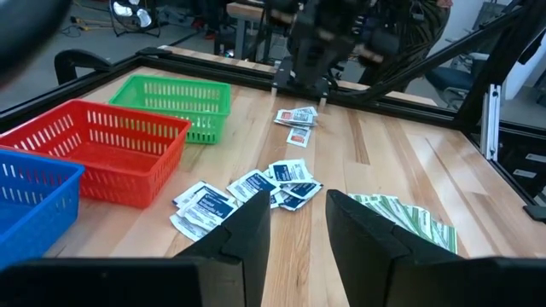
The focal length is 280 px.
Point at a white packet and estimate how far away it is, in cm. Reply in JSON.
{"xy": [254, 182], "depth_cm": 34.0}
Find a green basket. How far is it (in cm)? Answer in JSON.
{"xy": [192, 101], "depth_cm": 46.0}
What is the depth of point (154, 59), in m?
0.627
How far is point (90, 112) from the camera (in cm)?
34.2
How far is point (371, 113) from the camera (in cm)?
59.9
